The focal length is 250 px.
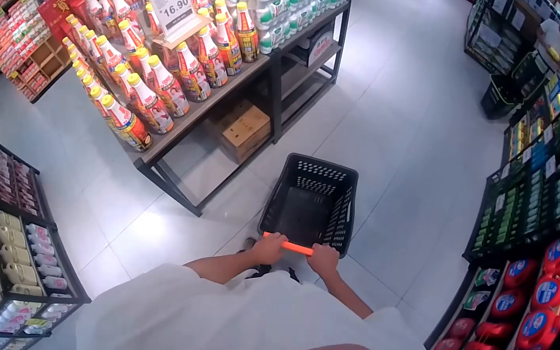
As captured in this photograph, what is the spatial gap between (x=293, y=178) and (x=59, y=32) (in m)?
1.958

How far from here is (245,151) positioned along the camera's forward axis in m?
1.563

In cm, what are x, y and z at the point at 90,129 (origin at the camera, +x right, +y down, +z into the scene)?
(-184.2, -40.1, 184.5)

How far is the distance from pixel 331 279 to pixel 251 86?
3.731 ft

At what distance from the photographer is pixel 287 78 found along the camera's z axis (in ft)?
4.760

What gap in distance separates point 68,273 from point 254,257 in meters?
1.838

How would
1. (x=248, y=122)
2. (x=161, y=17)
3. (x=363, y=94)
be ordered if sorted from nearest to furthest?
(x=161, y=17) < (x=248, y=122) < (x=363, y=94)

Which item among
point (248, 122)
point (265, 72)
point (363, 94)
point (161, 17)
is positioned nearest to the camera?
point (161, 17)

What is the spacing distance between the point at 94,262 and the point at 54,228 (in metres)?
0.616

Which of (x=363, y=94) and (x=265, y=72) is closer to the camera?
(x=265, y=72)

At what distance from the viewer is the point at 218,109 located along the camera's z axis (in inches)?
60.01

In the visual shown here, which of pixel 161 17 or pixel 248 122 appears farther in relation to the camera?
pixel 248 122

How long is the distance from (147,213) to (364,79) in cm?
210.6

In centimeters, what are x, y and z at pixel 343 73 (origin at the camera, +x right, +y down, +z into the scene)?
(59.3, -87.4, 200.0)

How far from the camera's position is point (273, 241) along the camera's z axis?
27.98 inches

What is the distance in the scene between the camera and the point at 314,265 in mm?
705

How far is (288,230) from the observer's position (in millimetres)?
1448

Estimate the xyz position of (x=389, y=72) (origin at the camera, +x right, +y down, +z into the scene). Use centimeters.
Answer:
(104.7, -88.2, 194.8)

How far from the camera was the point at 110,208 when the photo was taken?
1.662m

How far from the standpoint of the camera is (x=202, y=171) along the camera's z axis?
5.599 feet

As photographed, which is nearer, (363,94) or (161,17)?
(161,17)

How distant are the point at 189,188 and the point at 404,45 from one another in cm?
253.6

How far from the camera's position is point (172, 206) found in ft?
5.381
